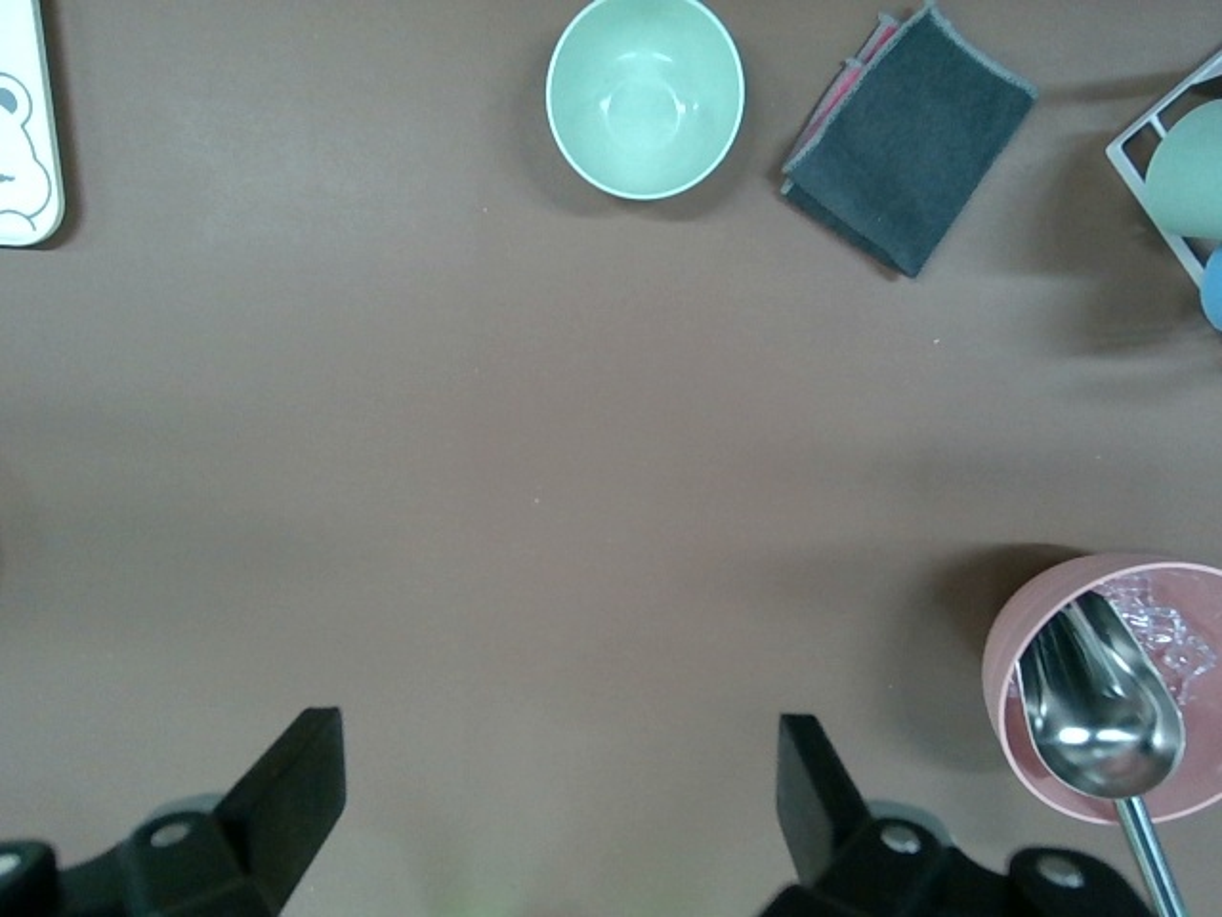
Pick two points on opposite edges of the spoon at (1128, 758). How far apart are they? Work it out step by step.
Physical size ≈ 8.3 cm
Edge pixels: (1080, 791), (1183, 722)
Apparent size = √((1183 − 1080)² + (791 − 722)²) = 124 px
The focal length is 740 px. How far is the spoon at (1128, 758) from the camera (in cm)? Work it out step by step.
Depth = focal length × physical size / apparent size = 740 × 8.3 / 124 = 49.5 cm
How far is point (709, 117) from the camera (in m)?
0.475
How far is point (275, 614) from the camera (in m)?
0.579
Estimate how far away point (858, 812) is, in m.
0.115
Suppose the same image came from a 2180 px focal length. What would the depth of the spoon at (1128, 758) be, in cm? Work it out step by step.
Depth = focal length × physical size / apparent size = 2180 × 8.3 / 124 = 145.9 cm
